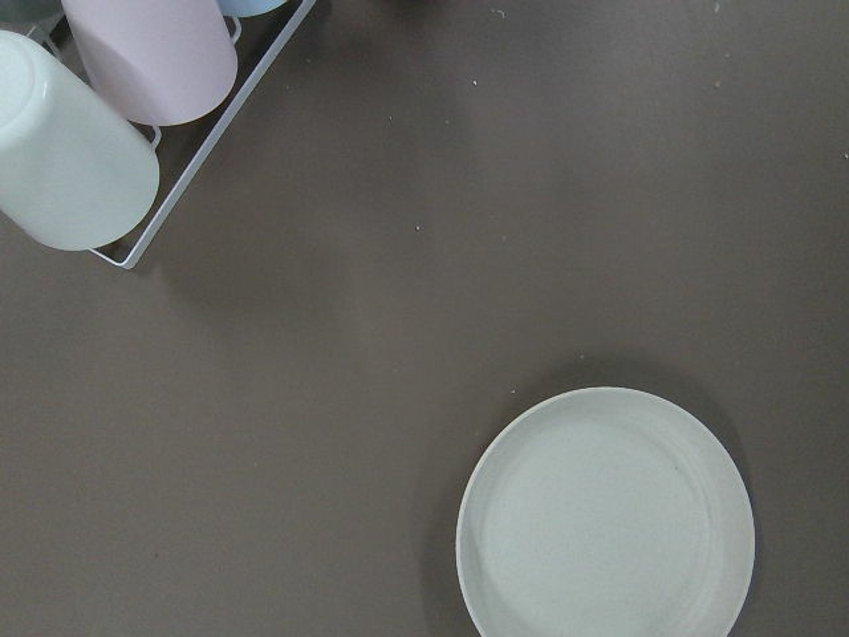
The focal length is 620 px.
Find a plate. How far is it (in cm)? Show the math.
Pixel: (605, 524)
Edges: (459, 512), (751, 512)
Size in pixels = 751 - 459 = 292 px
True size ≈ 19.6 cm
Distance from the camera = focal length · true size / size in pixels = 620 · 19.6 / 292 = 41.6 cm
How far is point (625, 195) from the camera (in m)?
0.436
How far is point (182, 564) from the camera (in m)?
0.383
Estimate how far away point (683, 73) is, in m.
0.448
